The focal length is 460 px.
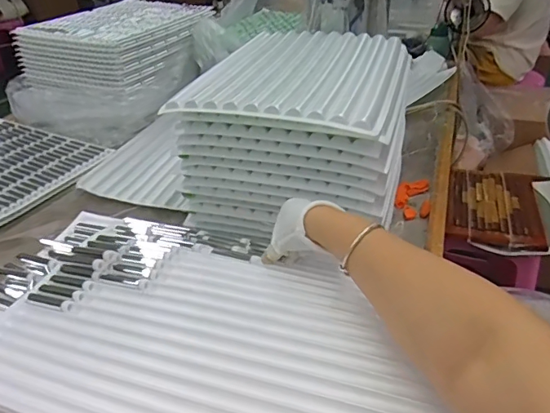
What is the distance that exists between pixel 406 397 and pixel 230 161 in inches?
16.06

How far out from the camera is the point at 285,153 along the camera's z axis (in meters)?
0.644

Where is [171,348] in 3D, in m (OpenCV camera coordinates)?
(-0.104, 0.143, 0.466)

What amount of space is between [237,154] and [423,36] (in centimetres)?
140.4

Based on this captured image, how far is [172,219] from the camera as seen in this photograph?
0.901 metres

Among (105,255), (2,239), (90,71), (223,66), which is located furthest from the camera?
(90,71)

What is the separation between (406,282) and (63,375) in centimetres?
33.9

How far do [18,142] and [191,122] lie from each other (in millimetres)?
719

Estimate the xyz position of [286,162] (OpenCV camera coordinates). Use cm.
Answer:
(1.7, -6.2, 65.2)

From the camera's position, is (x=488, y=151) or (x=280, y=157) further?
(x=488, y=151)

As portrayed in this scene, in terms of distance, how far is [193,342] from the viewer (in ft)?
1.538

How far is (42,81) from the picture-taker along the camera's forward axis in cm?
120.3

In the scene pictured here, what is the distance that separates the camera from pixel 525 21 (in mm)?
1965

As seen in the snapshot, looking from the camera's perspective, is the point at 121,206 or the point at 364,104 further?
the point at 121,206

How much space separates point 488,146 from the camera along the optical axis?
1.727m

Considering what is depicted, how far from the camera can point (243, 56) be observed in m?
0.821

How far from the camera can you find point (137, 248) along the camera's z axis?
1.947ft

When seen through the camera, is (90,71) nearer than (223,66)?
No

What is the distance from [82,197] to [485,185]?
109.5cm

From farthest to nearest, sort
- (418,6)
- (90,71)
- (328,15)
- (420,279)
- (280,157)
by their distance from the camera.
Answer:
(418,6) → (90,71) → (328,15) → (280,157) → (420,279)

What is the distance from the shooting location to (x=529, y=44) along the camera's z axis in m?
2.021

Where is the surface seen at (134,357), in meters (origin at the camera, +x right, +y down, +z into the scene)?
(-0.140, 0.150, 0.461)

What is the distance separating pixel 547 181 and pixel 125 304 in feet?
4.220
